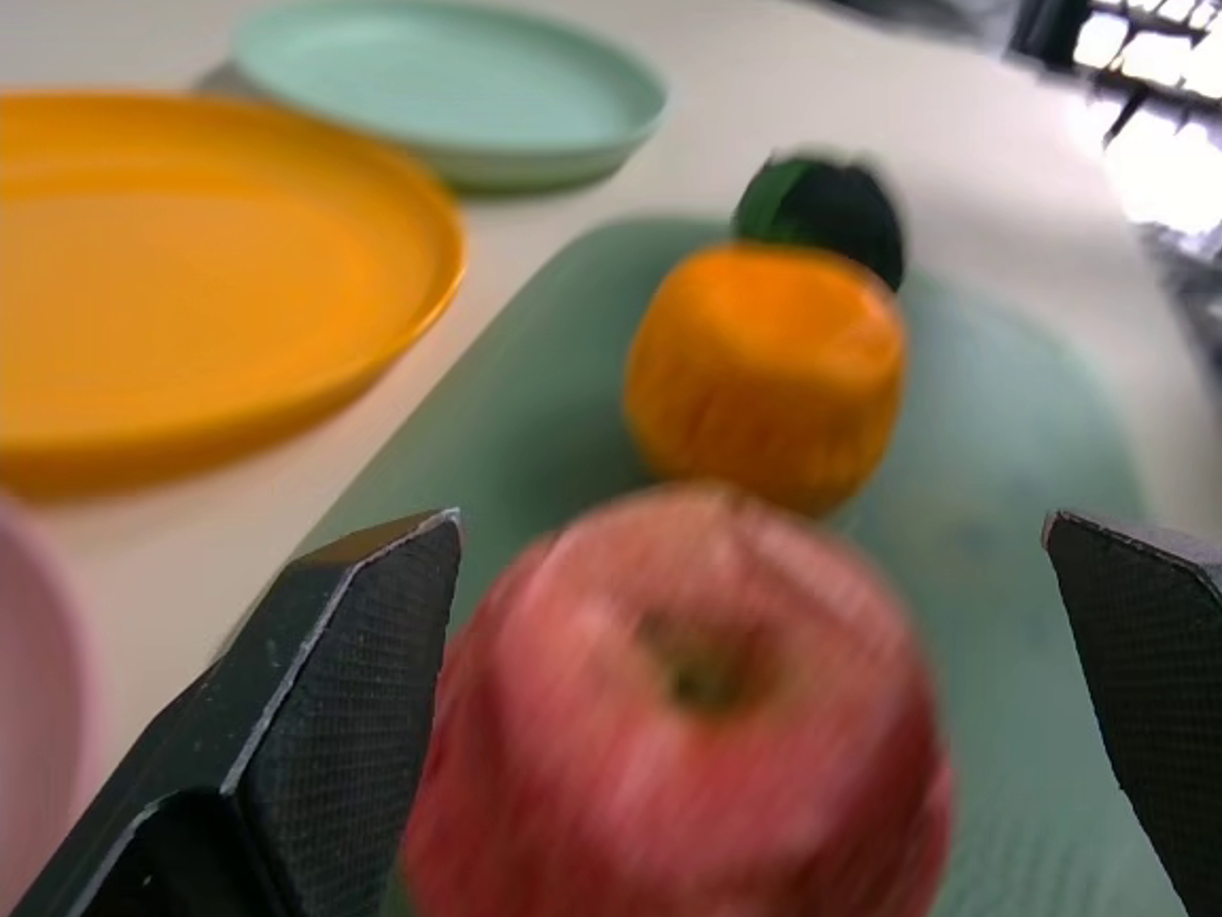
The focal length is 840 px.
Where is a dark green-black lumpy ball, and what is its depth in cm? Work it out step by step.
Location: (809, 202)
Edges: (749, 184), (906, 237)
Apparent size = sqrt((906 - 749)^2 + (237 - 184)^2) = 166 px
Real size: about 5.7 cm
Depth = focal length * real size / apparent size = 840 * 5.7 / 166 = 28.8 cm
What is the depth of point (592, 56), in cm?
45.5
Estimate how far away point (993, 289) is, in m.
0.371
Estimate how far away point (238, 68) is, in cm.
40.7
